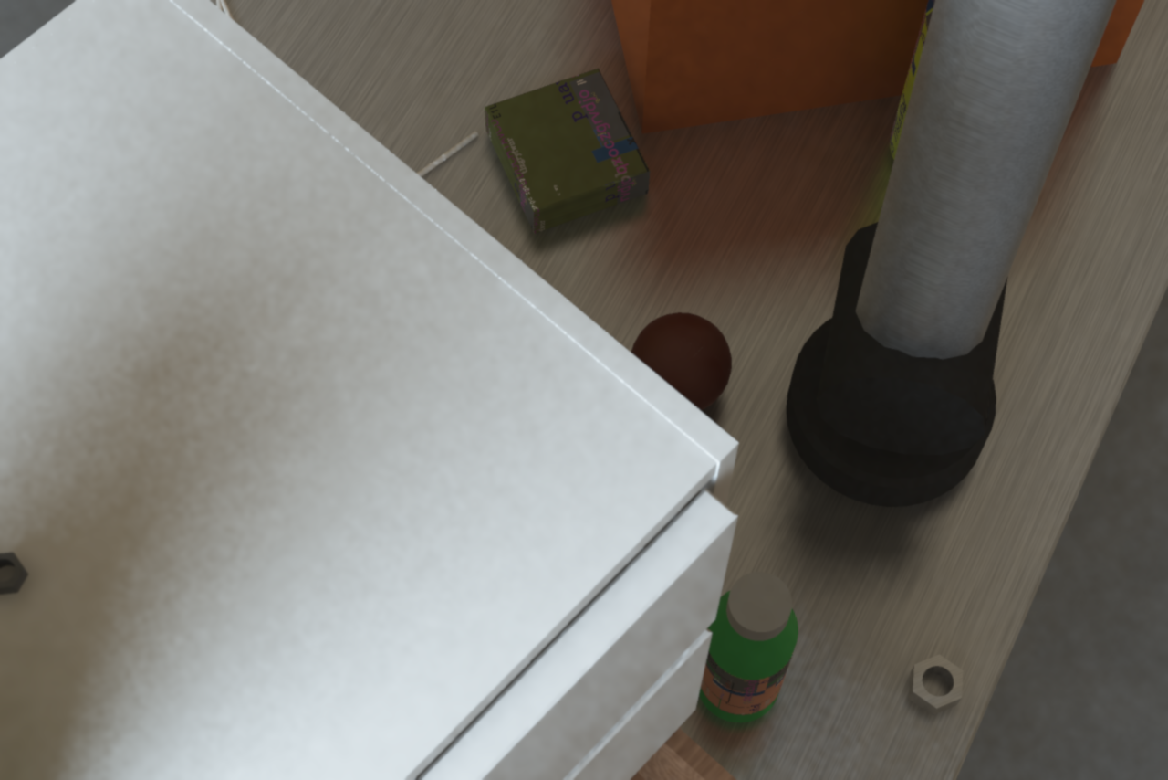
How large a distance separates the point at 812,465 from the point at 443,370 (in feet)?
1.84

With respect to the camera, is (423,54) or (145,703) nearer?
(145,703)

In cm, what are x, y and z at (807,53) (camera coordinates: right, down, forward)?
(13.0, -19.6, 112.9)

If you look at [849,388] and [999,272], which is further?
[849,388]

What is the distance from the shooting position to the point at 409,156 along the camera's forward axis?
116.7cm

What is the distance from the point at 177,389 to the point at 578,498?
0.376 ft

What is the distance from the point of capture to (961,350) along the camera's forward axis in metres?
0.96

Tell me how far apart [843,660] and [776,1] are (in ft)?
1.20

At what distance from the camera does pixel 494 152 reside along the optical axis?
1.17 meters

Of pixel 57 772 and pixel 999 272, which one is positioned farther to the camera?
pixel 999 272

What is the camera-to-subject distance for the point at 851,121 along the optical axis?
1181 mm

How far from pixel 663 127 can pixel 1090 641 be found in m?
0.75

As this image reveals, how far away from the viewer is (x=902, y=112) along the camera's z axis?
1125 mm

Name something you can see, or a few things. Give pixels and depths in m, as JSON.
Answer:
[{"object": "bottle", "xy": [749, 648], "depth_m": 0.926}]

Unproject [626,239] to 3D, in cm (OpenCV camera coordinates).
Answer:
(2.5, -8.9, 114.4)

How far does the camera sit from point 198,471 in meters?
0.52

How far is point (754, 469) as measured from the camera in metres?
1.08

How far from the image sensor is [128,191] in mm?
558
